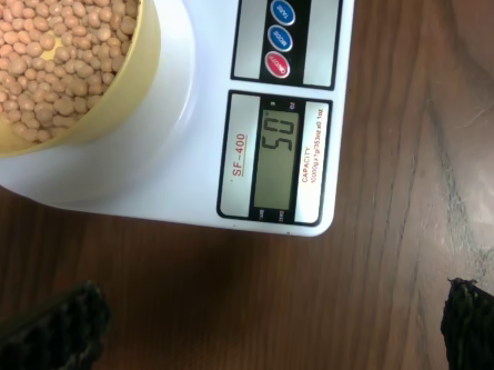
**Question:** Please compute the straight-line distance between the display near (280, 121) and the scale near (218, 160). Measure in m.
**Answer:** 0.040

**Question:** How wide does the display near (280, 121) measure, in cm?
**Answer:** 2.0

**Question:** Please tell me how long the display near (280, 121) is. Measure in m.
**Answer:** 0.052

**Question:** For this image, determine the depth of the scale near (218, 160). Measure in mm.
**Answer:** 194

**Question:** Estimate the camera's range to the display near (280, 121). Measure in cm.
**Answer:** 19.6

